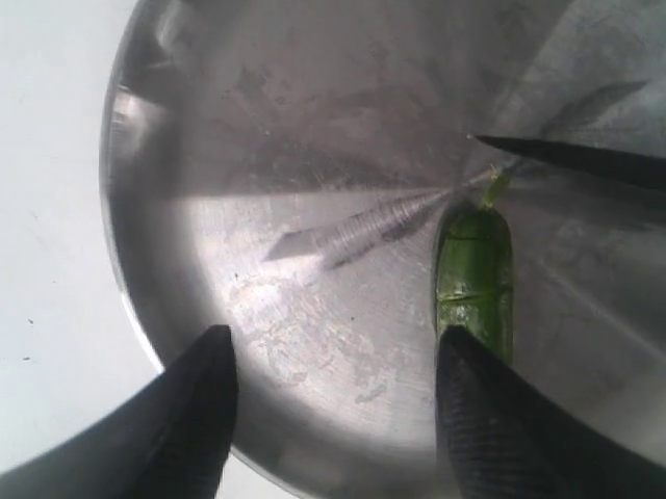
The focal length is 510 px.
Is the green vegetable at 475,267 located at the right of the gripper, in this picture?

yes

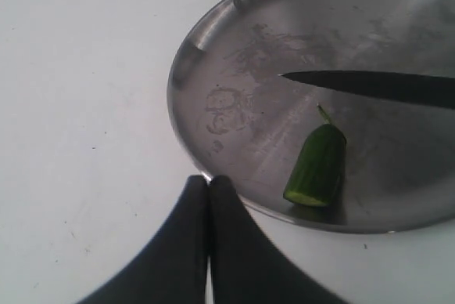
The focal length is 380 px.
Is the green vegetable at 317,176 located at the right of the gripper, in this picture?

yes

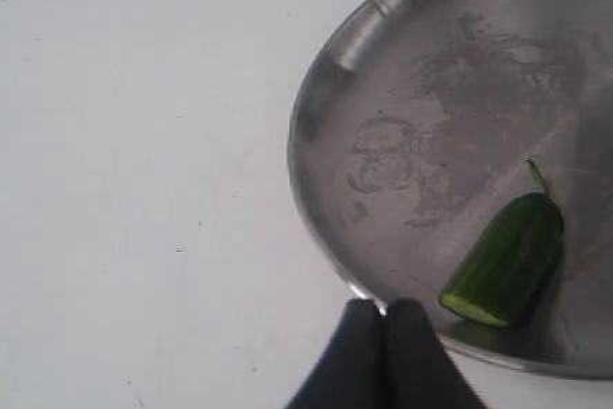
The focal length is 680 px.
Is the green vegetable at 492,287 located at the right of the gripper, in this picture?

yes

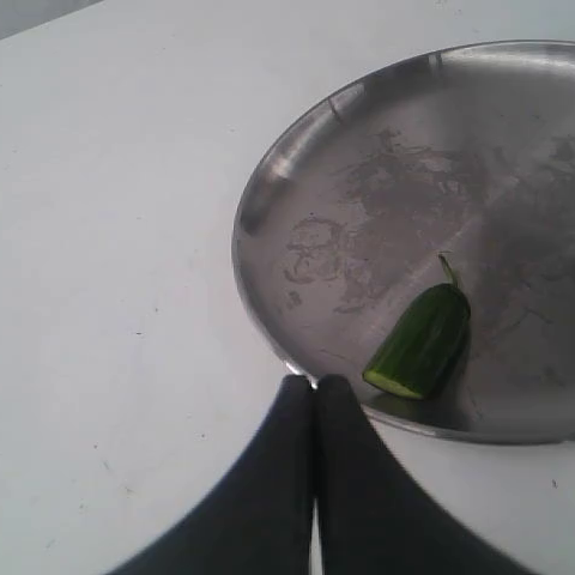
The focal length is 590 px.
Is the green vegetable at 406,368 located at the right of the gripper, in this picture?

yes

